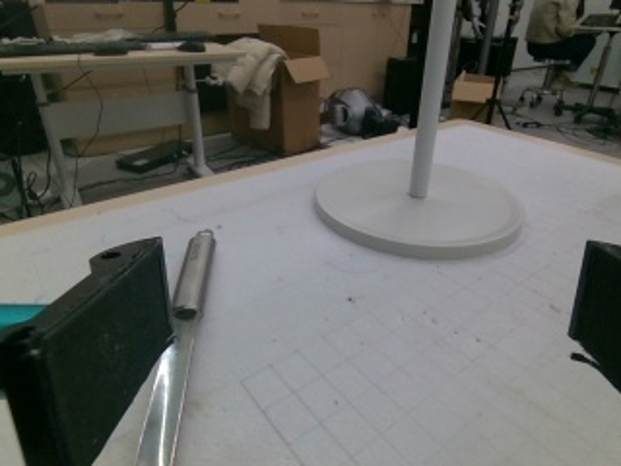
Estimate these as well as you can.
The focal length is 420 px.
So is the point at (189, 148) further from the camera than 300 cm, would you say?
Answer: no
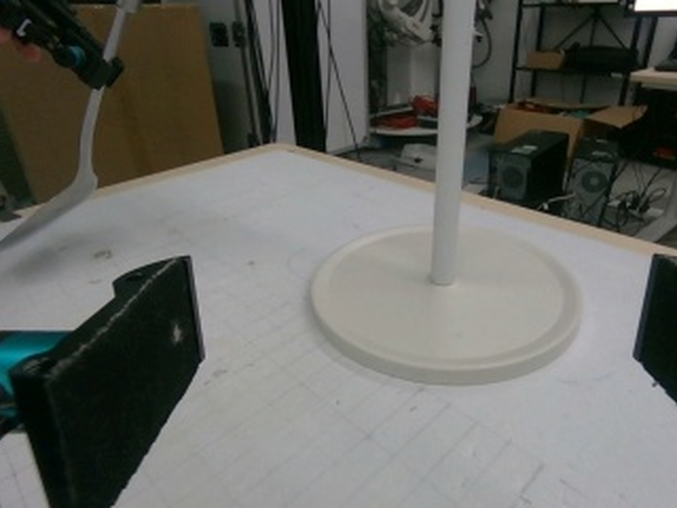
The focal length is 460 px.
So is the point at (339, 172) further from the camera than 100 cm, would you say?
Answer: no
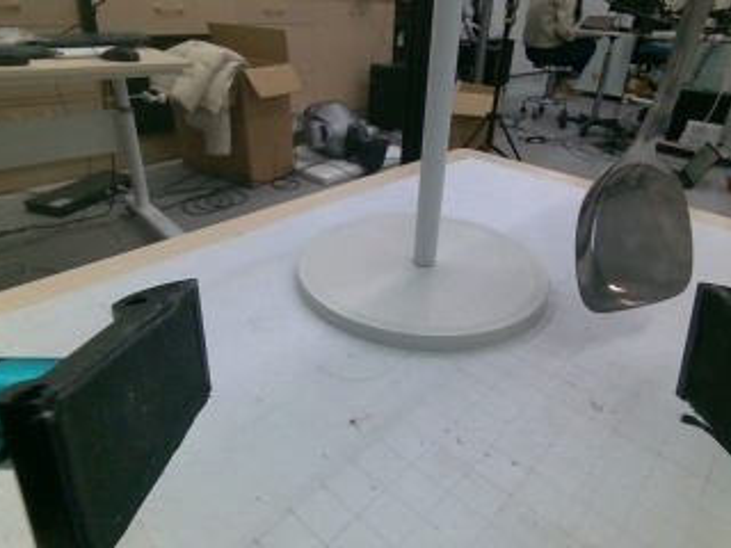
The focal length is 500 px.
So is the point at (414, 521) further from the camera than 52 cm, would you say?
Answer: no
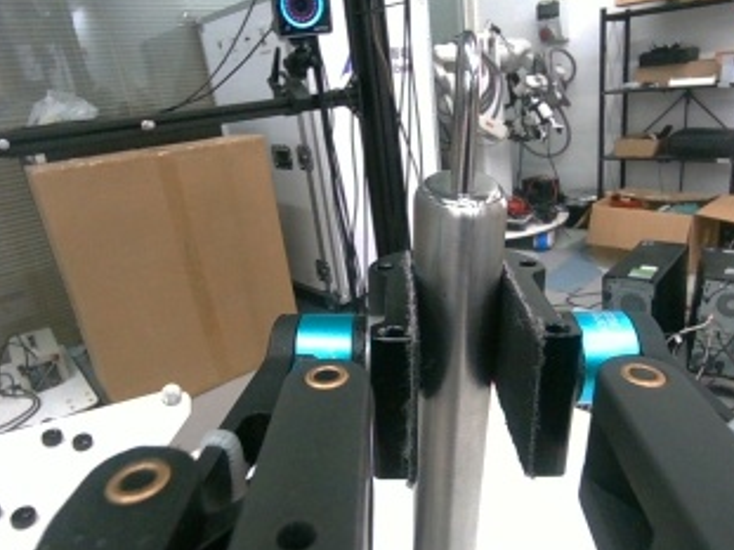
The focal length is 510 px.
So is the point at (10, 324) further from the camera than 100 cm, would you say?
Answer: yes
